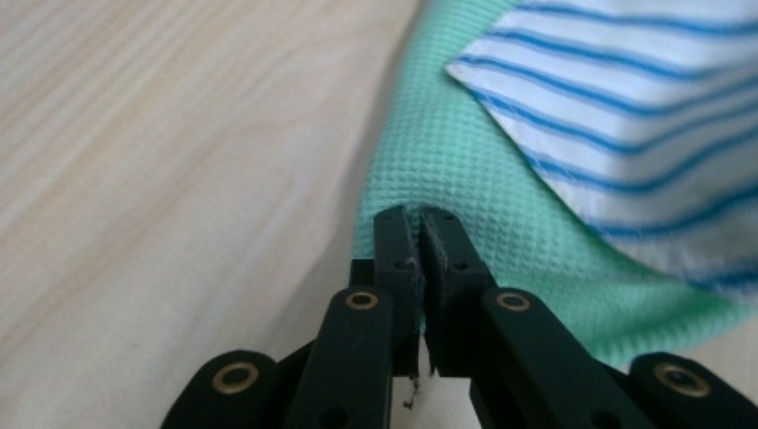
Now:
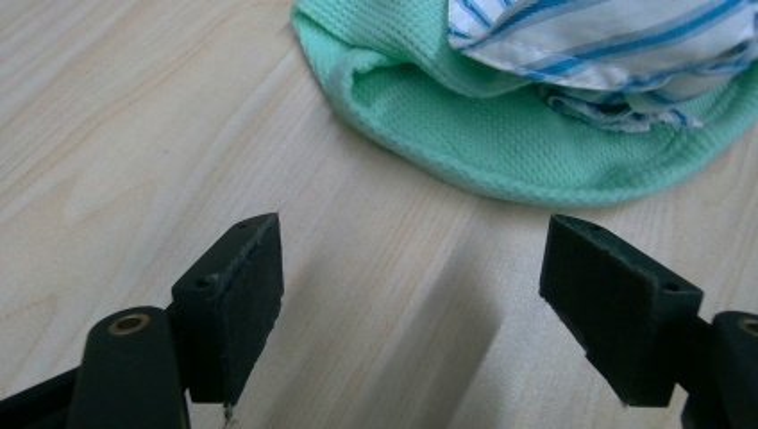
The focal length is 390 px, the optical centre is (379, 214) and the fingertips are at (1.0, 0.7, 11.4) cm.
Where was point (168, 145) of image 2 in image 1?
[140, 337]
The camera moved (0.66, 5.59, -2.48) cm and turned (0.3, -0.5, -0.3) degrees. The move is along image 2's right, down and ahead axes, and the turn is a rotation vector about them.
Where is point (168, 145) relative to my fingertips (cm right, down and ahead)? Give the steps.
In image 1: (140, 337)
Lens distortion: small
Without the rotation = (140, 337) rotated by (-0.3, 0.5, 0.3) degrees = (144, 337)
Parallax in y = 337 - 145 = 192 px
Pixels from centre = 337 - 214 = 123 px
Depth = (focal length * move down - pixels from centre * move ahead) / parallax = (390 * 5.59 - 123 * (-2.48)) / 192 = (2180.1 - (-305.04)) / 192 = 2485.14 / 192 = 12.9 cm
Right of the camera = (x - centre x) * depth / focal length = (168 - 379) * 12.9 / 390 = -7.0 cm
Down from the camera = (y - centre y) * depth / focal length = (145 - 214) * 12.9 / 390 = -2.3 cm
Offset = (right, down, depth) - fingertips = (-7.0, -2.3, 12.9) - (1.0, 0.7, 11.4) = (-8.0, -3.0, 1.5) cm
Is that point where the fingertips would close? no
